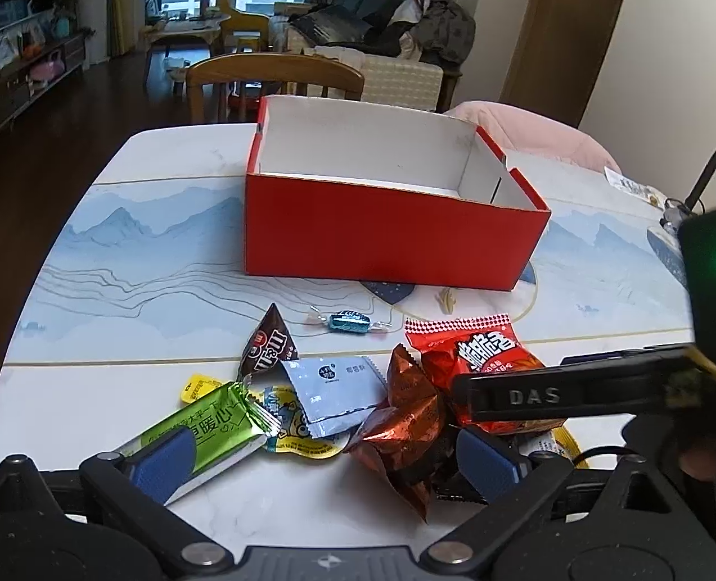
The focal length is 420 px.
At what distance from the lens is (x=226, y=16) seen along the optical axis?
132.06 inches

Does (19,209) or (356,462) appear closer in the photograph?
(356,462)

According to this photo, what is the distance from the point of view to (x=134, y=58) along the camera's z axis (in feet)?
11.892

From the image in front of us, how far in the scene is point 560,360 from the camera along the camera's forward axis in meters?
0.386

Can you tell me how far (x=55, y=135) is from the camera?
2147 mm

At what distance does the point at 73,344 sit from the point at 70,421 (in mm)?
77

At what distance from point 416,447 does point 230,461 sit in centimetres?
11.7

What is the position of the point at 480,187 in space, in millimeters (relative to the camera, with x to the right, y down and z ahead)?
(157, -134, 515)

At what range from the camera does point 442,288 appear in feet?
1.408

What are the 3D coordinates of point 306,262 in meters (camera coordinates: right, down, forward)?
(-0.047, -0.026, 0.387)

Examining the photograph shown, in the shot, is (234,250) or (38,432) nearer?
(38,432)

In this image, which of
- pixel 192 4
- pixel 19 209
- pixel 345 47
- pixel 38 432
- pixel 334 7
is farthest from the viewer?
pixel 192 4

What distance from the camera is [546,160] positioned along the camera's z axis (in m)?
0.798

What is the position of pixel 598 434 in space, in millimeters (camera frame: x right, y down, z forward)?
(225, 126, 326)

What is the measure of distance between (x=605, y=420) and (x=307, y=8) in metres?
4.694

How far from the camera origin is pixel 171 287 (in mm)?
363

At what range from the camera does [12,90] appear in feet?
6.598

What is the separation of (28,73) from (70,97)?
488mm

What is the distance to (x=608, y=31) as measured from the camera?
1971 mm

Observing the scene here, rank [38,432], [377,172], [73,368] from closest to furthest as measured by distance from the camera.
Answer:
1. [38,432]
2. [73,368]
3. [377,172]

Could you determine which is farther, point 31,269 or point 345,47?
point 345,47

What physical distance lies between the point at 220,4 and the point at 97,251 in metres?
4.670

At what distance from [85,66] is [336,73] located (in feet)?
13.336
